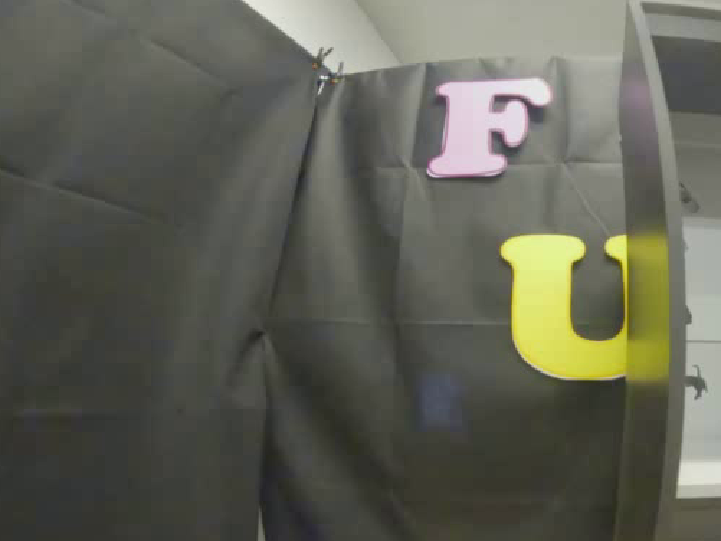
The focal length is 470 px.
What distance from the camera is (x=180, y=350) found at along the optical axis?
2.863ft

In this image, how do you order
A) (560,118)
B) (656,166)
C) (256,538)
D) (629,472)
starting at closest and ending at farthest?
(656,166)
(629,472)
(256,538)
(560,118)

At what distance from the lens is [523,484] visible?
76.8 cm

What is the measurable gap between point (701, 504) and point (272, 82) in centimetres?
144.3

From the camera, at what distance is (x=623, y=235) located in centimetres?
81.4

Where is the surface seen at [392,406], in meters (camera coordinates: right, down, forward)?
(0.058, 0.321, 0.925)

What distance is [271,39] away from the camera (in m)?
1.185

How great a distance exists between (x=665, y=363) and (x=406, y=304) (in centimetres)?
67.2

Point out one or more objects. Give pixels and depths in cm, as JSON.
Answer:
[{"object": "cabinet", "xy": [711, 315], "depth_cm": 53.8}]

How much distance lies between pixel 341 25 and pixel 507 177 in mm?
1914

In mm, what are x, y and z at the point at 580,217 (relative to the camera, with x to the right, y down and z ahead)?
(452, -137, 882)

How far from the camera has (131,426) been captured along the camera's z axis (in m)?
0.735

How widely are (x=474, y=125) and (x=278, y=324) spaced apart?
2.361 ft

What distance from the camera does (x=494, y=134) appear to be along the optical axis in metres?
1.064

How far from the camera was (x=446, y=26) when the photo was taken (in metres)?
2.539

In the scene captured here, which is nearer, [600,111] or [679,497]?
[679,497]

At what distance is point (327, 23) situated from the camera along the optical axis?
7.073 ft

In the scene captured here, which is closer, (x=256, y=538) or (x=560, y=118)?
(x=256, y=538)
